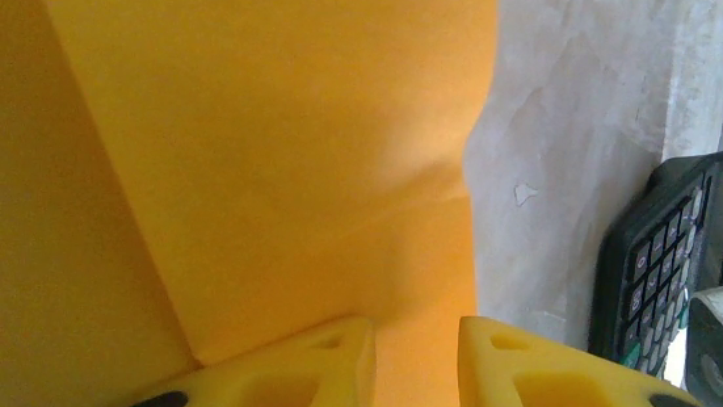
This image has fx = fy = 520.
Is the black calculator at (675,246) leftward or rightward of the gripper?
To line up with the black calculator at (675,246), the gripper must shift right.
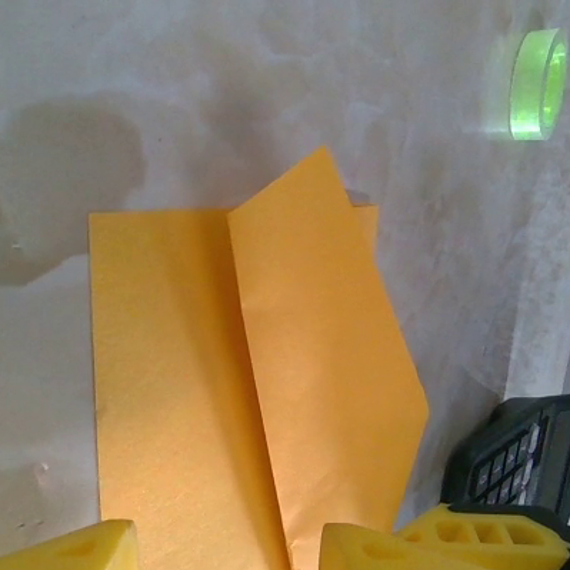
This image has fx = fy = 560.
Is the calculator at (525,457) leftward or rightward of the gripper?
To line up with the calculator at (525,457), the gripper must shift right.
